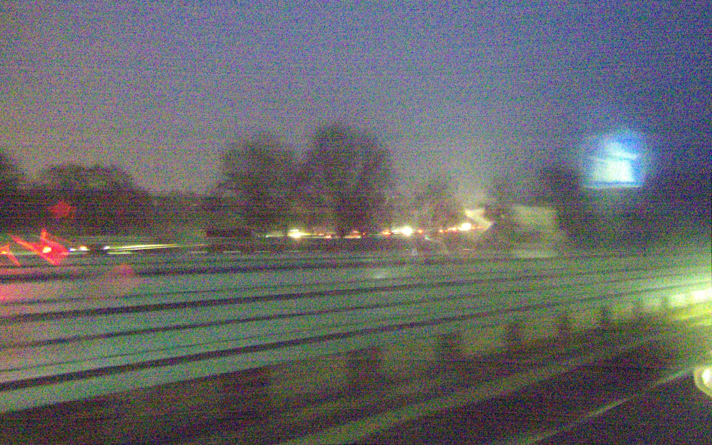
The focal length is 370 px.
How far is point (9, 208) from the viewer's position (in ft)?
82.9

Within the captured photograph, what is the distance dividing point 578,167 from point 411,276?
516cm

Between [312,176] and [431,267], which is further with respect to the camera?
[312,176]

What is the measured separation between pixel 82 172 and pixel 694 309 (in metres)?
61.2

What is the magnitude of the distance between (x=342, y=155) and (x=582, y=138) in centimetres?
2636

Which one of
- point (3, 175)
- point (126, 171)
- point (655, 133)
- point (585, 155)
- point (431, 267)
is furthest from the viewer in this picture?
point (126, 171)

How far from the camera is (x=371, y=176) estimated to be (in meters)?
32.7

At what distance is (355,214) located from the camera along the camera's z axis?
35.8 meters

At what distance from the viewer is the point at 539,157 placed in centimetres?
395

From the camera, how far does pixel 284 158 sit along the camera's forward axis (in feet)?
97.3

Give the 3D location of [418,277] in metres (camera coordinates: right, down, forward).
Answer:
(0.53, 0.46, 3.28)

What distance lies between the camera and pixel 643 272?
5.64m

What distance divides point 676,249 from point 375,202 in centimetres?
2641

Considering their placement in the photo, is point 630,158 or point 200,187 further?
point 200,187

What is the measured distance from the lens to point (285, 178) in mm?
28653

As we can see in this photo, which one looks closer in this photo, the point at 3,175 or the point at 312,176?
the point at 3,175

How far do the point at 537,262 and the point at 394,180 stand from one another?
3239cm

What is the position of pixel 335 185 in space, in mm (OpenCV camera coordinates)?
(-2210, -3588, 34598)

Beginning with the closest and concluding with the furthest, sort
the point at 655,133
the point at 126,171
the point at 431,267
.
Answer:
the point at 431,267
the point at 655,133
the point at 126,171

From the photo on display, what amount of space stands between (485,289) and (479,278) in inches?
5.6

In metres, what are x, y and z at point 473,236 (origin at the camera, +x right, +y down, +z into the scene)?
(7.34, 0.66, 23.34)

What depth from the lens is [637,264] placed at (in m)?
5.53

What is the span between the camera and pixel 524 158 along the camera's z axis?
394 cm
